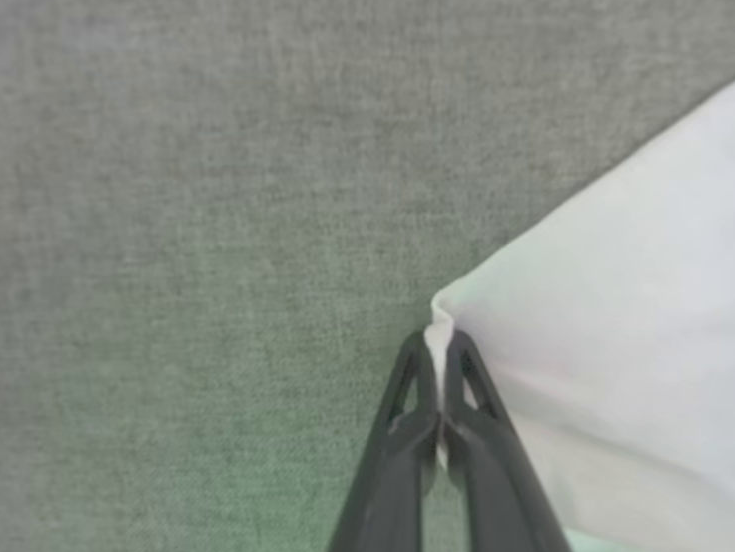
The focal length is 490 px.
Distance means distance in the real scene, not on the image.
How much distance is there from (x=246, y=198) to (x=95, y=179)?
3.6 centimetres

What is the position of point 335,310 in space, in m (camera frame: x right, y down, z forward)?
(-0.007, 0.008, 0.114)

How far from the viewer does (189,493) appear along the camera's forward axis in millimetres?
128

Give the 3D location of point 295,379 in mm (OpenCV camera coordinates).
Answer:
(-17, 24, 118)

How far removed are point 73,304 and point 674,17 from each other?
0.489ft

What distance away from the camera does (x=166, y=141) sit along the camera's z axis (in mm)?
116

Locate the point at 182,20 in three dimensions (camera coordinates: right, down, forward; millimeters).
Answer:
(-40, -56, 112)

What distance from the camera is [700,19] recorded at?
89 mm

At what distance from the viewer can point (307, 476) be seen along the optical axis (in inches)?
4.78

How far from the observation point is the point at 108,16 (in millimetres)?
114

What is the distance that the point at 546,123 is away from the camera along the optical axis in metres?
0.100

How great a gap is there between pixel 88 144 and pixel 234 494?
0.089m

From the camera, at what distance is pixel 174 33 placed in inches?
4.44

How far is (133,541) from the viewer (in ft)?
0.438

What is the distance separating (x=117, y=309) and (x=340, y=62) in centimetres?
7.7

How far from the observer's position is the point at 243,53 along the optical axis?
0.111 metres

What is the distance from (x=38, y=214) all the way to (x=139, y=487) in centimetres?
7.0

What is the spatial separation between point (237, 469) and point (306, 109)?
86mm
